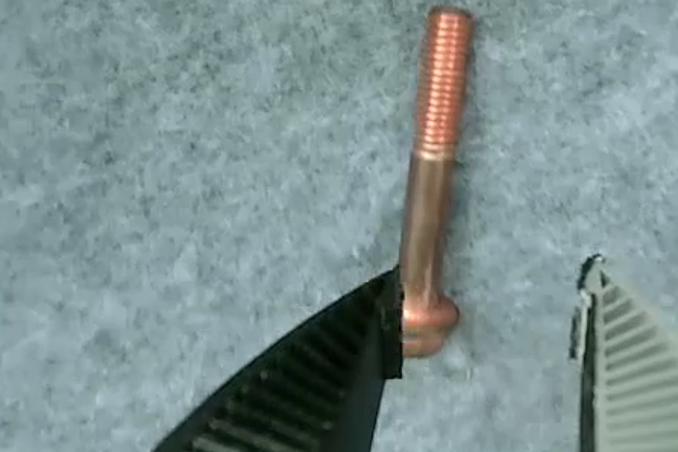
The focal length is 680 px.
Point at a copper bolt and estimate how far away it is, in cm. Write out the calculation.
Position in the image: (431, 178)
Opposite edges: (425, 355), (443, 8)
Span in pixels = sqrt((443 - 425)**2 + (355 - 8)**2) = 347 px
Actual span ~ 7.5 cm
Depth = focal length * actual span / span in pixels = 680 * 7.5 / 347 = 14.7 cm
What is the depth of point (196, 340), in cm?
17.3
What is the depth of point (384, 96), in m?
0.147
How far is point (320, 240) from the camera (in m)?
0.160
